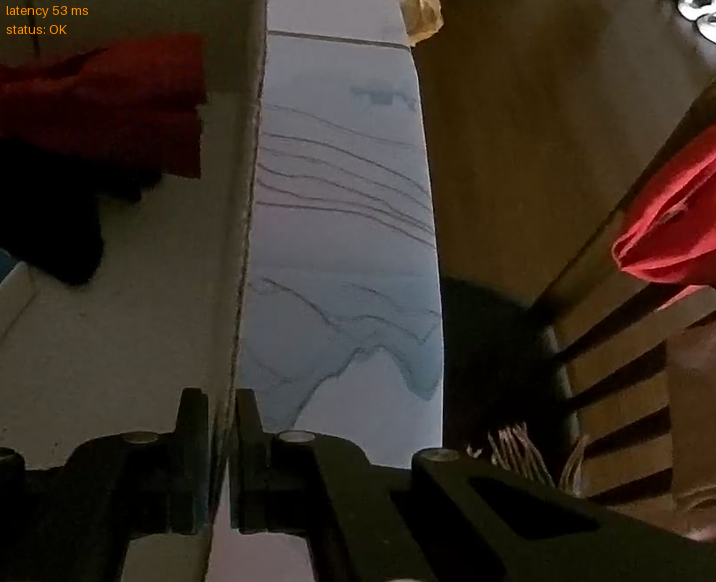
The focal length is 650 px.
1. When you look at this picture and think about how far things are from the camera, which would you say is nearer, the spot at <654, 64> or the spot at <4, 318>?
The spot at <4, 318>.
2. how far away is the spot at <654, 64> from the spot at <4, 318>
6.1 ft.
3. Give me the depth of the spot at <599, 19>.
5.5 ft.
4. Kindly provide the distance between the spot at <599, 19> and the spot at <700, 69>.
1.2 ft.
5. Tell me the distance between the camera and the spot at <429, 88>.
4.6 ft.
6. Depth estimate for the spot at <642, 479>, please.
1.7 ft.
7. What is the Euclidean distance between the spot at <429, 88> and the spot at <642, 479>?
3.5 ft.
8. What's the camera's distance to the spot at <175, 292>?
0.8 ft.
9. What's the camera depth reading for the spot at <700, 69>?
5.6 ft.
